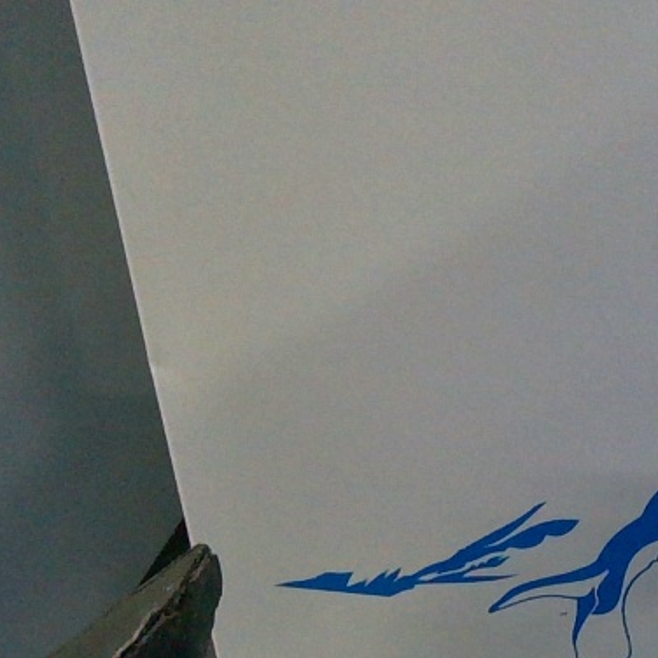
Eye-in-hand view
Question: how do i move the hand so it points straight at the blue penguin drawing at <615, 611>, left/right and up/down
Use centimetres.
Answer: 5.7 right; 11.3 down

Question: What's the approach distance from the fingertips to the blue penguin drawing at <615, 611>, in centimetres? Number only.
Answer: 10.8

